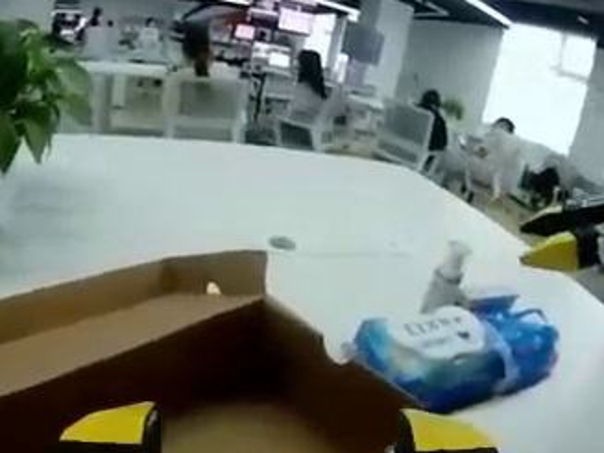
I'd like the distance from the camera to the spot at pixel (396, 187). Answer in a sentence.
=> The camera's distance to the spot at pixel (396, 187) comes out to 1053 mm.
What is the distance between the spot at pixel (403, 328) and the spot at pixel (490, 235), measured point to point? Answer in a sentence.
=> The actual distance between the spot at pixel (403, 328) and the spot at pixel (490, 235) is close to 656 mm.
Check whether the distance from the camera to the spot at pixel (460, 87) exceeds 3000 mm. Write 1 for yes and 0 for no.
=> 1
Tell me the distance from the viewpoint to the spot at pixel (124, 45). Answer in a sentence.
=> In camera coordinates, the spot at pixel (124, 45) has a depth of 4911 mm.
